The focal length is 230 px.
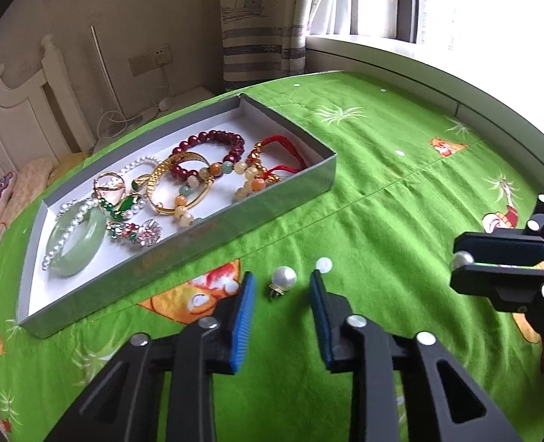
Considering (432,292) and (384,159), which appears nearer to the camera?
(432,292)

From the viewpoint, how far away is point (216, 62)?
818 mm

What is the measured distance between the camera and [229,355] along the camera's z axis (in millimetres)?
66

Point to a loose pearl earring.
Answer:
[284, 278]

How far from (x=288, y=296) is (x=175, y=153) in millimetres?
179

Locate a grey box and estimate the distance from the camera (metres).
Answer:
(246, 221), 0.146 metres

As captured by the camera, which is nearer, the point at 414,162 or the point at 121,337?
the point at 121,337

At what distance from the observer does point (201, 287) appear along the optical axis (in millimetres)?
132

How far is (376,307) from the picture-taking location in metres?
0.11

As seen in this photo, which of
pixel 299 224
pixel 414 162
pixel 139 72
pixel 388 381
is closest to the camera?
pixel 388 381

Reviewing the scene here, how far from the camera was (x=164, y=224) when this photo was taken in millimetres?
167

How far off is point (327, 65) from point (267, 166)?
1.413 feet

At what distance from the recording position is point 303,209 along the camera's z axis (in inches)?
6.43

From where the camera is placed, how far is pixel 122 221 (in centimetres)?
17.3

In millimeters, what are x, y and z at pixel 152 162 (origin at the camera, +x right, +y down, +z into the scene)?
(-130, -63, 223)

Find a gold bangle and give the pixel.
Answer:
[180,185]

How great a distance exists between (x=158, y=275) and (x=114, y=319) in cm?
4.8

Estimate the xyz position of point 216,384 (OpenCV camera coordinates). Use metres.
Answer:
(-0.030, 0.084, 0.096)

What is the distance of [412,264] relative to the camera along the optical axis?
0.409 ft

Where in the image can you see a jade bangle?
[78, 247]
